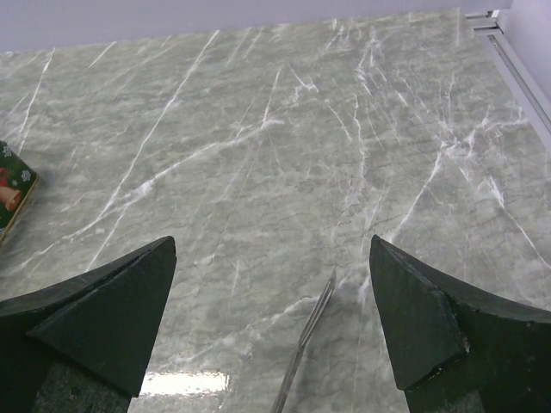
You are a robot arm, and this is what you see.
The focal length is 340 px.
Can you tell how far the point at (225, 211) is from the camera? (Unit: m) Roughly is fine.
Estimated at 0.29 m.
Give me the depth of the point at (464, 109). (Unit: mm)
Somewhere near 335 mm.
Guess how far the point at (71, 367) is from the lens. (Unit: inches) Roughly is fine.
Its depth is about 3 in.
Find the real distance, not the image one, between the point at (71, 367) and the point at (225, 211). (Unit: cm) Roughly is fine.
Best guess: 22 cm.
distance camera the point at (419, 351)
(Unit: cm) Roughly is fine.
9 cm.
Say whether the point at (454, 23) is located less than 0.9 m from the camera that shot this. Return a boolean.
True
